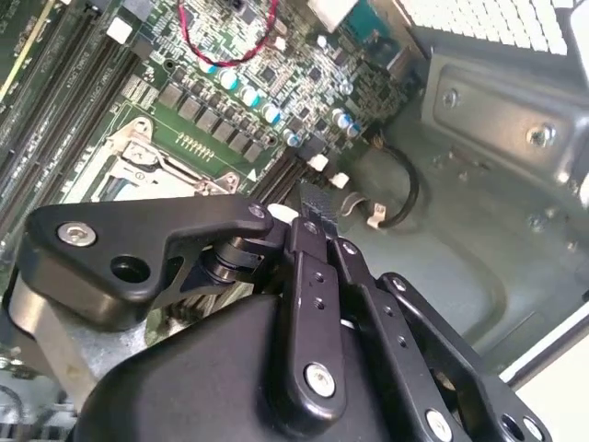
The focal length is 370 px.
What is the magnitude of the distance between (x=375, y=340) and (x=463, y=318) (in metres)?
0.090

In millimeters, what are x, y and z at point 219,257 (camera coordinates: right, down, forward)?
(-21, 11, 105)

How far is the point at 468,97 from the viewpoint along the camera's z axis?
5.73 inches

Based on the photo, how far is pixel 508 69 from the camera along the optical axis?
0.129 metres

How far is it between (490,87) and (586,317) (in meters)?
0.087

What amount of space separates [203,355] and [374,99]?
0.631 feet

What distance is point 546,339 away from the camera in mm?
123

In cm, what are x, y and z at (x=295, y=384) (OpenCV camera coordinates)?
(0.0, 2.7, 6.0)

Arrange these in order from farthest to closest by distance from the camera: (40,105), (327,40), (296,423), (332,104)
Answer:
(332,104) → (327,40) → (40,105) → (296,423)

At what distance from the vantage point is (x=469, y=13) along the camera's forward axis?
0.124 m

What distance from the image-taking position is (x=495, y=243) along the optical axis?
156 millimetres

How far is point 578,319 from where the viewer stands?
12.1 cm

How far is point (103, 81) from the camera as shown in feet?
0.532

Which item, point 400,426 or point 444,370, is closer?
point 400,426

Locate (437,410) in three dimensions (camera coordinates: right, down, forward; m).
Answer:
(0.028, 0.036, 0.069)

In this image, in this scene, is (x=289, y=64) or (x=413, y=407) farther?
(x=289, y=64)

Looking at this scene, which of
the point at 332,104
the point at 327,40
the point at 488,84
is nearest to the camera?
the point at 488,84

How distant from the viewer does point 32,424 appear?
274 millimetres

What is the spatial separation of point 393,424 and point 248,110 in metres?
0.165

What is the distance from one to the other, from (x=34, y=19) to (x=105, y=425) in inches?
6.47

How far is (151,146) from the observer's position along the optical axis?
183 mm

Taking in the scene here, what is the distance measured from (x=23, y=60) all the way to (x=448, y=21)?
17.2 centimetres

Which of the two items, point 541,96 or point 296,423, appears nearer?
point 296,423
